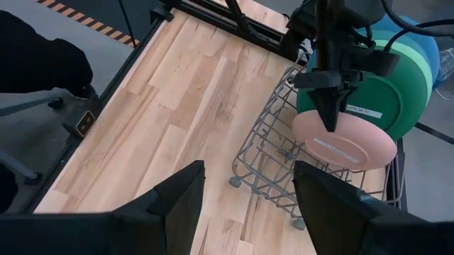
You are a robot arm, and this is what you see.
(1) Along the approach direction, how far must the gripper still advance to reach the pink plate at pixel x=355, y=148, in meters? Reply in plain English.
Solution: The along-axis distance from the fingertips to the pink plate at pixel x=355, y=148 works out to 0.265 meters.
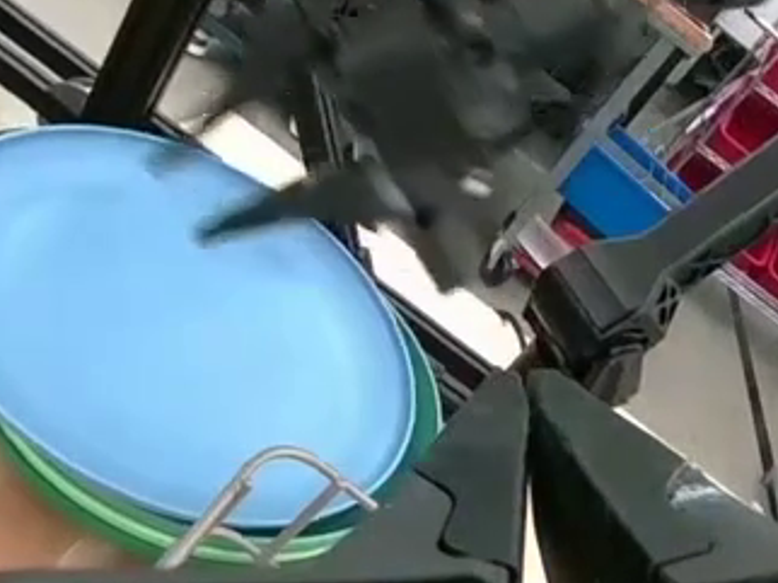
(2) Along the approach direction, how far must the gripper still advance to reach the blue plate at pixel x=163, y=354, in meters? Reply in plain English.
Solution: The along-axis distance from the fingertips to the blue plate at pixel x=163, y=354 works out to 0.273 meters.
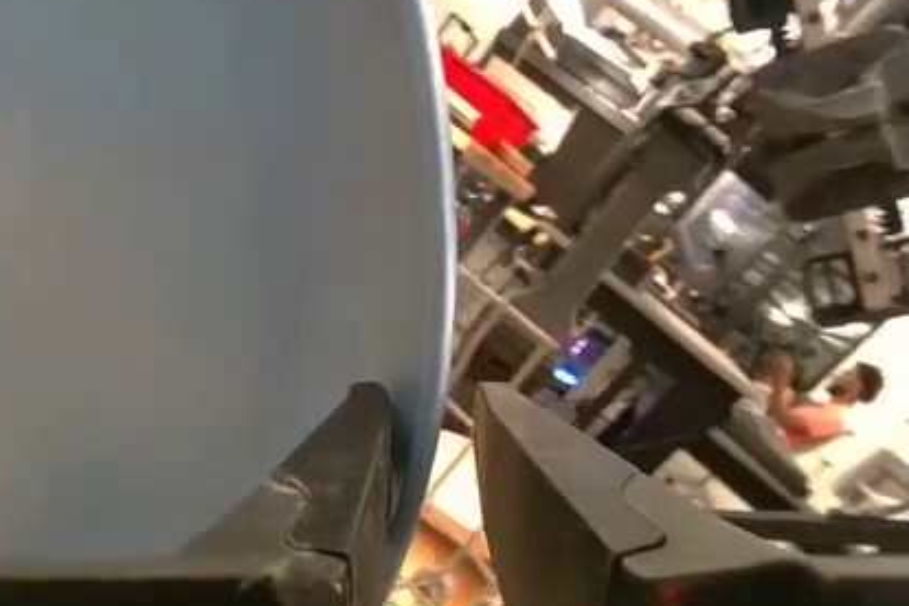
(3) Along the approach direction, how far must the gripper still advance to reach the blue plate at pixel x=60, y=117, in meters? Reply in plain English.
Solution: The along-axis distance from the fingertips to the blue plate at pixel x=60, y=117 works out to 0.058 meters.
